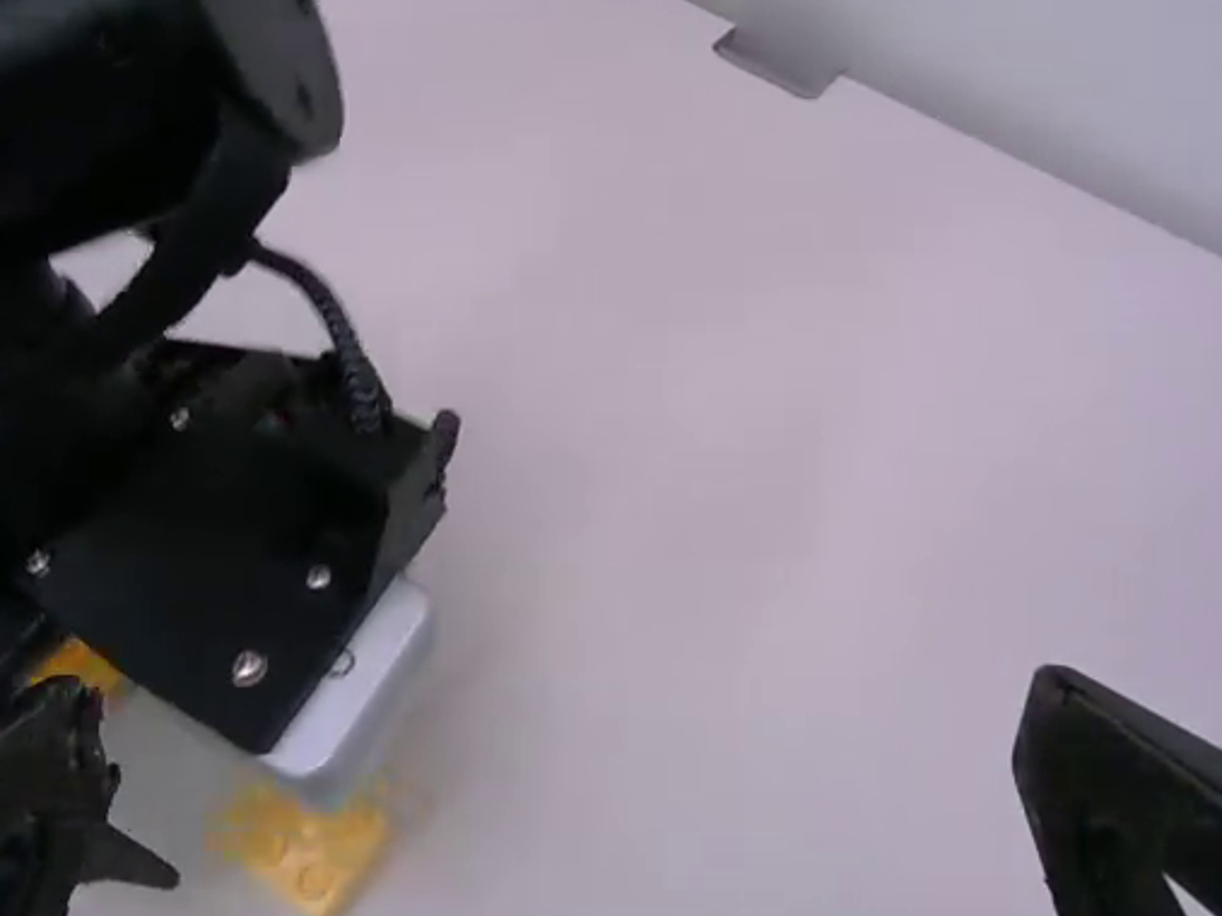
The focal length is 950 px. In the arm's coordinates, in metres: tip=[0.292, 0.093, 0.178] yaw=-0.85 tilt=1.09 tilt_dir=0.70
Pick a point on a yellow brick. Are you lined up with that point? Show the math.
Yellow brick: at (304, 852)
Going straight down, the gripper lands: below the image
Offset right in the image ≈ -0.068 m
Offset up in the image ≈ 0.024 m
Image right, in the arm's axes = (cos(yaw), sin(yaw)) = (cos(-0.85), sin(-0.85)) = (0.660, -0.751)
Image up, in the arm's axes = (-sin(yaw), cos(yaw)) = (0.751, 0.660)
Move = offset right * image right + offset up * image up = -0.068 * (0.660, -0.751) + 0.024 * (0.751, 0.660) = (-0.027, 0.067) m
Target = tip + move = (0.292, 0.093) + (-0.027, 0.067) = (0.265, 0.160) m
Distance to move = sqrt((-0.027)^2 + 0.067^2) = 0.072 m
Lined up (within 0.02 m)? 0.072 >= 0.02, so no
